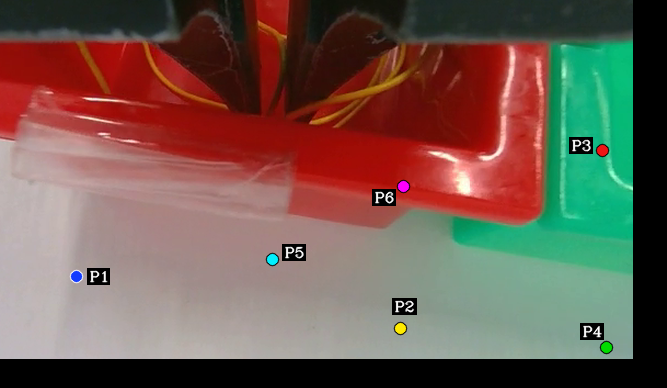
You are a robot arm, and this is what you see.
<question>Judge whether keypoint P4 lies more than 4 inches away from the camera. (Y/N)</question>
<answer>Y</answer>
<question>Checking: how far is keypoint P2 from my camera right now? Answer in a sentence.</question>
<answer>The range from the camera to keypoint P2 is 6 inches.</answer>
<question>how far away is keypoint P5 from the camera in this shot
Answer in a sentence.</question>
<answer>Measured from the camera, keypoint P5 is 6 inches away.</answer>
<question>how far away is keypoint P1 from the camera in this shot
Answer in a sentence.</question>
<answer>The distance between the lens and keypoint P1 is 6 inches.</answer>
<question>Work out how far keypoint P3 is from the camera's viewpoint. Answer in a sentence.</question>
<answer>The scene depth at keypoint P3 is 3 inches.</answer>
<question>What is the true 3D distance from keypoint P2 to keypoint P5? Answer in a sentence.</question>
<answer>A straight line from keypoint P2 to keypoint P5 would be 2 inches long.</answer>
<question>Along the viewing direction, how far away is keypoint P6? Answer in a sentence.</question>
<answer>The camera is separated from keypoint P6 by 3 inches.</answer>
